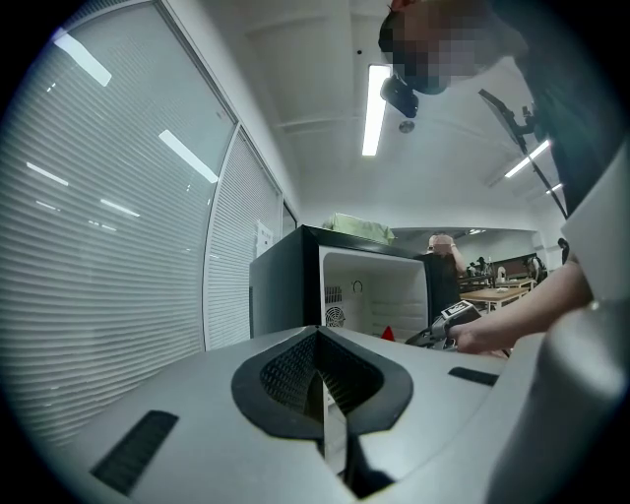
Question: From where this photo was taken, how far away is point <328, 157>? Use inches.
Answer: 102.3 in

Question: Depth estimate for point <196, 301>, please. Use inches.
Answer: 24.0 in

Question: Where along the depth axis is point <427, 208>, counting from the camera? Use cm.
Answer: 260.4 cm

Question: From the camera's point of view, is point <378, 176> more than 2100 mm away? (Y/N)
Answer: Y

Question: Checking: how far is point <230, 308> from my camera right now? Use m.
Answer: 0.856 m

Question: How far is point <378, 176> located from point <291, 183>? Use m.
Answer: 1.857 m

